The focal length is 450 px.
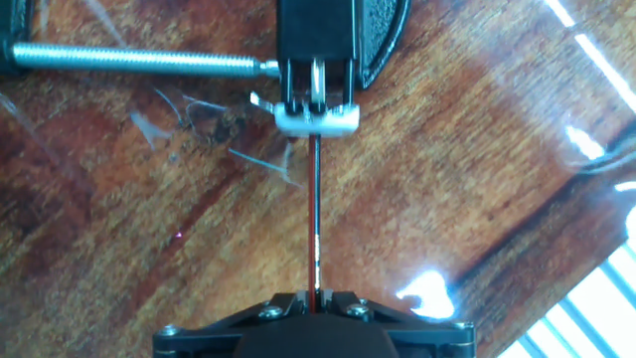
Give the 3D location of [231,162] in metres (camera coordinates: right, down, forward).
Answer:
(-0.063, -0.009, 0.315)

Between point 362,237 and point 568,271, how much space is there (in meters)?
0.148

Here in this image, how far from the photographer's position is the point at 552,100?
318 millimetres

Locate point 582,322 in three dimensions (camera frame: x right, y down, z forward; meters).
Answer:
(0.186, 0.105, 0.321)

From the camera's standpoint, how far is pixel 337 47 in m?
0.236

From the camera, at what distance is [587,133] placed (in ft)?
1.046

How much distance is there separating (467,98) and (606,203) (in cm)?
12.3

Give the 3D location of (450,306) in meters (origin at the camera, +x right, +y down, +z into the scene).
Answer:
(0.092, 0.093, 0.319)

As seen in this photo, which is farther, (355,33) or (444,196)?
(444,196)

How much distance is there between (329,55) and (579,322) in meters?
0.260

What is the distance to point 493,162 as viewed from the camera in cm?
31.8

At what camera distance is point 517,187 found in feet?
1.044

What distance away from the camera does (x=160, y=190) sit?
1.030 feet

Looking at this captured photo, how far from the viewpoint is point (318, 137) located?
0.242m

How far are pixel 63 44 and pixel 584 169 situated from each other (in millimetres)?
374

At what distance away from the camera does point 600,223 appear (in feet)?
1.048

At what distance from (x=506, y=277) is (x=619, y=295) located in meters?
0.083

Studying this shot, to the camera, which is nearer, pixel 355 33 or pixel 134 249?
pixel 355 33

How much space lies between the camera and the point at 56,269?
313 mm

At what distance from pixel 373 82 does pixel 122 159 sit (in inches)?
7.10

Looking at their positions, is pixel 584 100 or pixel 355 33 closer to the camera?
pixel 355 33
